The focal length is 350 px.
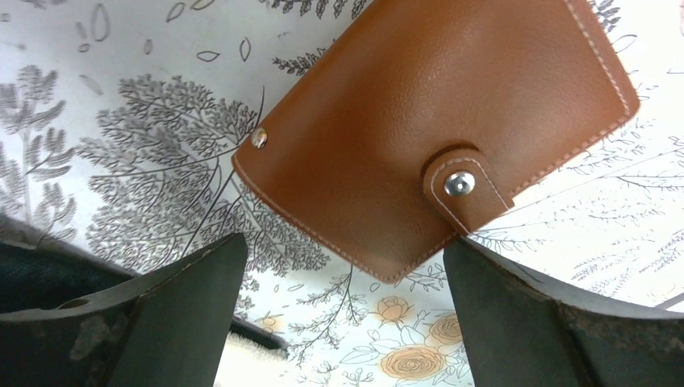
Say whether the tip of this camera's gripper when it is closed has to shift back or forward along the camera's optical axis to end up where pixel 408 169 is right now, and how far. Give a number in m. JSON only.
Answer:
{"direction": "back", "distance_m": 0.037}

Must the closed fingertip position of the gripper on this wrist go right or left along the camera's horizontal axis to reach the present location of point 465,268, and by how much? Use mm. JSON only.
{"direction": "right", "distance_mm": 43}

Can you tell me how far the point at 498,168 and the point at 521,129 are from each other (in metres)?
0.014

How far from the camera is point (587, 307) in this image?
0.069 m

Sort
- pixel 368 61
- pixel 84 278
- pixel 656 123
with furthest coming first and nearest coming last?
pixel 84 278 → pixel 656 123 → pixel 368 61

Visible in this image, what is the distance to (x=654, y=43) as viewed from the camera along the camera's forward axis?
0.350ft

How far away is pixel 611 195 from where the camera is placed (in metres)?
0.140

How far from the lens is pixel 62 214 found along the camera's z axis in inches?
5.78

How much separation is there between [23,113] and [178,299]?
9.3 centimetres

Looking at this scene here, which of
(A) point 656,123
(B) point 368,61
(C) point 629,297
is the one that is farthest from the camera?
(C) point 629,297

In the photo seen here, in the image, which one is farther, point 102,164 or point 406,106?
point 102,164

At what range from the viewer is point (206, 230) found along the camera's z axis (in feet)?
0.498

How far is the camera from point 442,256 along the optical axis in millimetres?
160

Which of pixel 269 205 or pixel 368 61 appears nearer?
pixel 368 61

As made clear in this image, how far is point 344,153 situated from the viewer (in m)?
0.110

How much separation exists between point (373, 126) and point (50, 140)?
119 mm

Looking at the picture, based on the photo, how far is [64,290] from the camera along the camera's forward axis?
0.151m

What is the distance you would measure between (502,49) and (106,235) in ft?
0.556

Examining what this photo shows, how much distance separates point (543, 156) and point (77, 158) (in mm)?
166

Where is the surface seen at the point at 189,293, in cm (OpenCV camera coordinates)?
(-4.4, 2.7, 9.7)

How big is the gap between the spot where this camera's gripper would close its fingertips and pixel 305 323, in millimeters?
69

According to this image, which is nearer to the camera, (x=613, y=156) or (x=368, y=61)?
(x=368, y=61)

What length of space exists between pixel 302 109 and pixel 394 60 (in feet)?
0.099

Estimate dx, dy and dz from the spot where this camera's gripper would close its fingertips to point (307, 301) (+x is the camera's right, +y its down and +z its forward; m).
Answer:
(-0.019, 0.035, 0.030)

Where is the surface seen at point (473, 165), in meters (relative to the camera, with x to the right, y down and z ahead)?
(0.040, -0.010, 0.108)

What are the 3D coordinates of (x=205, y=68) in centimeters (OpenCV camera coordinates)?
(-4.5, -4.2, 11.2)

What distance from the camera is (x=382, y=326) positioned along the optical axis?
19.2 centimetres
